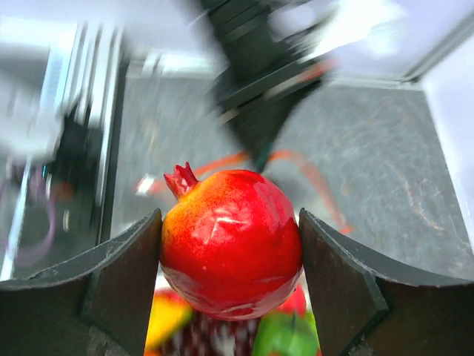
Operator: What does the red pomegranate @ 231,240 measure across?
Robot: 65 mm
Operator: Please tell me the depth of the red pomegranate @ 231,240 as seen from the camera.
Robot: About 117 mm from the camera.
